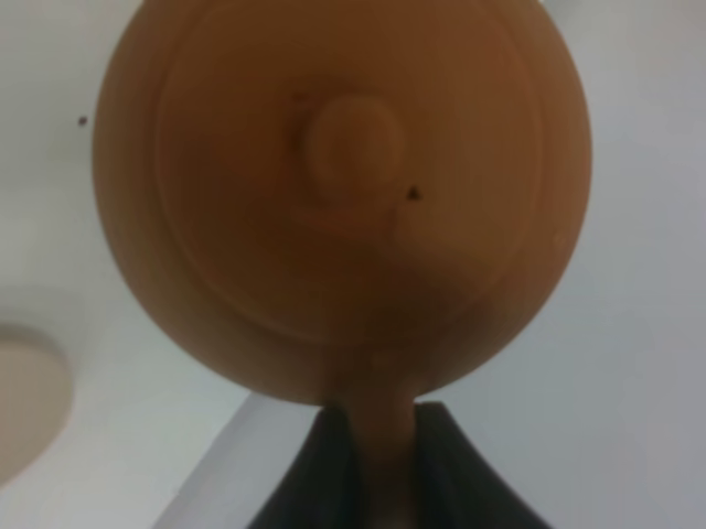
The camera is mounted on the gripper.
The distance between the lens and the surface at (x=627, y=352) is 39.4 cm.
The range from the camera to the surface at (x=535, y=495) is 42.6 cm.
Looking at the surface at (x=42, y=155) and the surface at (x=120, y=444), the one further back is the surface at (x=120, y=444).
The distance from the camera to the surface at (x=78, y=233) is 23.9 cm.
